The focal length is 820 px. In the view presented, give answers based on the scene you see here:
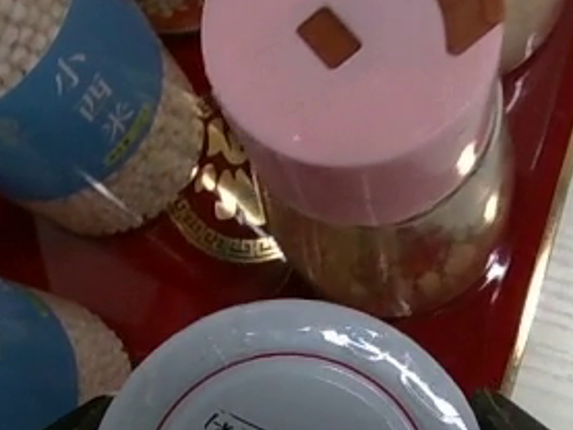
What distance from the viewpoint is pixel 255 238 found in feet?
0.760

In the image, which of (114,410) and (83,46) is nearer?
(114,410)

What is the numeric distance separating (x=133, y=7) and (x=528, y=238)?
0.374 ft

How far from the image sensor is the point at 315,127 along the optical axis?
121 mm

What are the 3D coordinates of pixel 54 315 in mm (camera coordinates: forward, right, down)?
(192, -54, 24)

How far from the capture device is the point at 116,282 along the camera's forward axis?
0.779 ft

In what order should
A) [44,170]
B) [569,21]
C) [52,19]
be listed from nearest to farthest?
[52,19] < [44,170] < [569,21]

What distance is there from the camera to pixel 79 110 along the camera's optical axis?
0.173m

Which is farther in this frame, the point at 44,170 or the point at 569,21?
the point at 569,21

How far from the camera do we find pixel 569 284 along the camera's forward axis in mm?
215

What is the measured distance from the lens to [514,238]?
217 mm

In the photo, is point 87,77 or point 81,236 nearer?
point 87,77

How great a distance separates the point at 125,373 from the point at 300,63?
126mm

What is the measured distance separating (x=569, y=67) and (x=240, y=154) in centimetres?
9.5

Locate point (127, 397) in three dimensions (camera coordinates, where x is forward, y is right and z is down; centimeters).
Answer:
(11.6, -2.3, 2.6)

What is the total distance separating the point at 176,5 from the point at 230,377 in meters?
0.142

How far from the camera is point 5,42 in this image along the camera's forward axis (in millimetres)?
145

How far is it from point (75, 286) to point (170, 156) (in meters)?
0.051

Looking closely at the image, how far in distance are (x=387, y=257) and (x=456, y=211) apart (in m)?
0.021

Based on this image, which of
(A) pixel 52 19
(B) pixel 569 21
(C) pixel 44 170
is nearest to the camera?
(A) pixel 52 19

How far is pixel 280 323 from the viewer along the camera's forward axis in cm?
11.5

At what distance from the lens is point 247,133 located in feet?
0.405

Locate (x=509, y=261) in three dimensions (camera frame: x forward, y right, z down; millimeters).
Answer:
(215, 60, 12)
